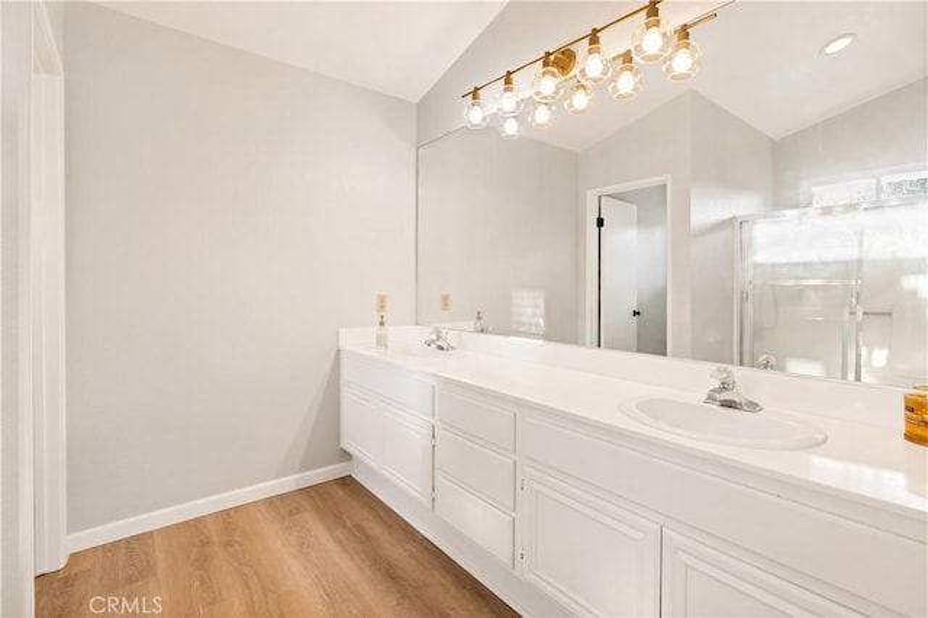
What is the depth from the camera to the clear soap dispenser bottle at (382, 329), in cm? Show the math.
Edge pixels: (382, 313), (382, 348)
Actual size across the line of sight ~ 21.0 cm
Size in the image = 348 - 313 = 35 px
Focal length ~ 440 px
Depth = focal length * actual size / size in the image = 440 * 21.0 / 35 = 264.0 cm
